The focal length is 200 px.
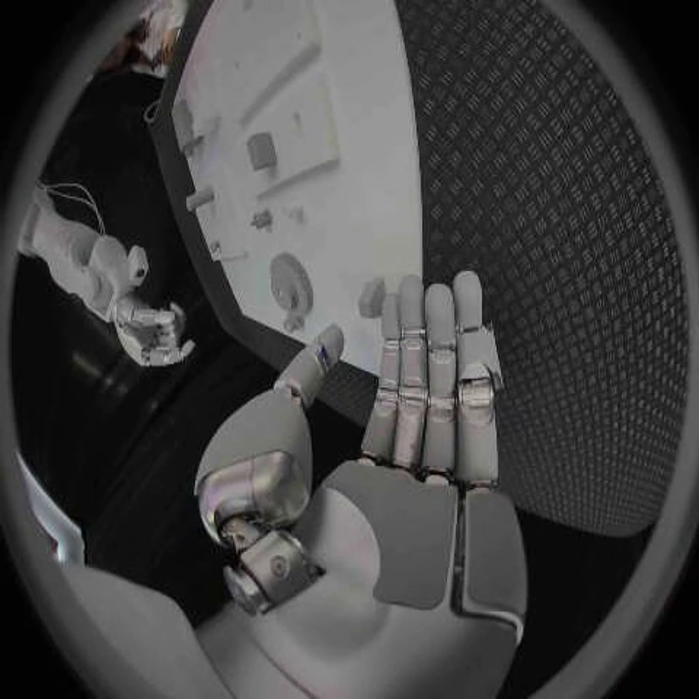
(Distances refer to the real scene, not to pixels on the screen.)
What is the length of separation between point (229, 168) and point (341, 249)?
171 mm

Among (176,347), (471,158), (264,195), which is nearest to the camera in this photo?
(471,158)

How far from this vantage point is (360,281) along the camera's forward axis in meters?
0.155

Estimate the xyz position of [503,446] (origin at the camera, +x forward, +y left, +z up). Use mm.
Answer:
(149, -148, -77)

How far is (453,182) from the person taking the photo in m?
0.084

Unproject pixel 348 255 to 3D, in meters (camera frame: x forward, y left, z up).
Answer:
(0.147, 0.003, 0.058)

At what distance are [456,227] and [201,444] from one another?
0.988 m

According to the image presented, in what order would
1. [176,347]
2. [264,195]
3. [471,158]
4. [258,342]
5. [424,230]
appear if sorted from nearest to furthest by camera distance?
[471,158]
[424,230]
[264,195]
[176,347]
[258,342]

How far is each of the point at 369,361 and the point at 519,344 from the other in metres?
0.136

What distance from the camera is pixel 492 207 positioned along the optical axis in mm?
78

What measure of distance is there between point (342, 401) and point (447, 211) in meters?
0.251

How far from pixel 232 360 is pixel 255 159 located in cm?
105.9

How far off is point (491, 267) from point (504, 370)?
0.065 metres

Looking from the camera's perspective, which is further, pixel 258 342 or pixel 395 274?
pixel 258 342

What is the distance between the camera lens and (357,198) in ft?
0.385

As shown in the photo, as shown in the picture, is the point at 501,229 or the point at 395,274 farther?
the point at 395,274

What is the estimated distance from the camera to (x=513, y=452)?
0.468 ft

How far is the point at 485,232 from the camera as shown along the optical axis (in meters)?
0.087

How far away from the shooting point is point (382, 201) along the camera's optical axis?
110 millimetres

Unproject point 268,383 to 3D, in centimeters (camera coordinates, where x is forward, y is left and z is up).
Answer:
(82.6, 37.5, -12.6)

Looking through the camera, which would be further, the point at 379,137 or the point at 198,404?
the point at 198,404

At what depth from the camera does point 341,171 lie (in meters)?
0.111

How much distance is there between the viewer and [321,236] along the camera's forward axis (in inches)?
5.97
